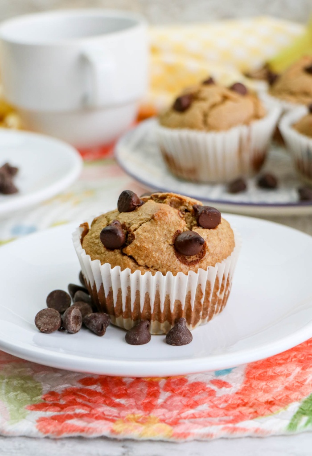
Estimate how far from the lens the muffin near (158, 260) is. (in cm) Reply in plain English. Somewhere near 37.2 cm.
Between the spot at pixel (257, 232) and the white paper cupcake liner near (157, 292), which is further from where the shot was taken? Reply in plain English. The spot at pixel (257, 232) lies farther out.
The white paper cupcake liner near (157, 292) from the muffin near (158, 260), distance, in cm? Reply in plain English. It's about 1.4 cm.
distance from camera to the spot at pixel (249, 258), in cm? Reply in plain English. Roughly 42.0 cm from the viewpoint.
distance from camera to the spot at pixel (148, 255), in cm? Reply in plain English. Depth: 37.3 cm.
How far is the spot at pixel (47, 252) from me, looking through this camera, in cm? Reply in plain English. Its depth is about 42.0 cm.
